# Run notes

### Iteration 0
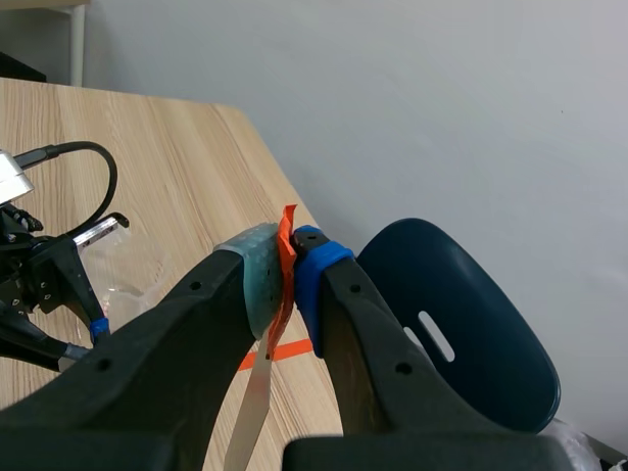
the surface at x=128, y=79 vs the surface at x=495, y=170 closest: The surface at x=495, y=170.
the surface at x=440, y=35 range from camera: 92.9 centimeters.
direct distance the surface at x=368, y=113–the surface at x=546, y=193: 51.9 centimeters.

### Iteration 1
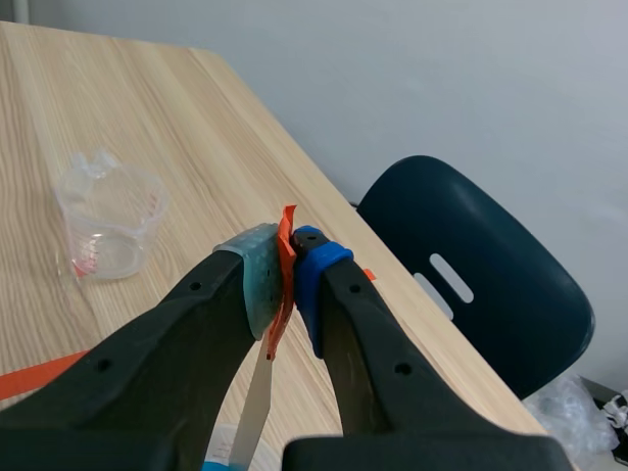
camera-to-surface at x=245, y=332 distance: 10.5 centimeters.
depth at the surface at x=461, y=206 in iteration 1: 68.7 centimeters.
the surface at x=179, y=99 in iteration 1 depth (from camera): 69.3 centimeters.
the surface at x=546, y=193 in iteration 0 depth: 102.9 centimeters.
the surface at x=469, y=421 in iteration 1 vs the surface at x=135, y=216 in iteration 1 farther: The surface at x=135, y=216 in iteration 1.
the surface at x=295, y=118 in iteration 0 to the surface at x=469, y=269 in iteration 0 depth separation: 43.8 centimeters.
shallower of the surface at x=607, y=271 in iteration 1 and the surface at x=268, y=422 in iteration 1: The surface at x=268, y=422 in iteration 1.
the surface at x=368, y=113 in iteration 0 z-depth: 108.6 centimeters.
